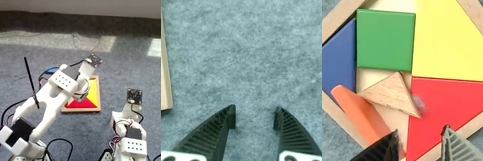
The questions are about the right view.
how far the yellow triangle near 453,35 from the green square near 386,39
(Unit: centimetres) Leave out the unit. 4.2
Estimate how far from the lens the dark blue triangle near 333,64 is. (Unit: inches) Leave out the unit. 6.1
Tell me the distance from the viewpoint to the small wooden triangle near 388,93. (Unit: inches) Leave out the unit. 6.2
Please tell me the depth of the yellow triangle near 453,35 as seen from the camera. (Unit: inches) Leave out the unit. 5.7
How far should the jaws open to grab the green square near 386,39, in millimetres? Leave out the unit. 35
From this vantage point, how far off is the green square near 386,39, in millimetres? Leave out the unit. 147
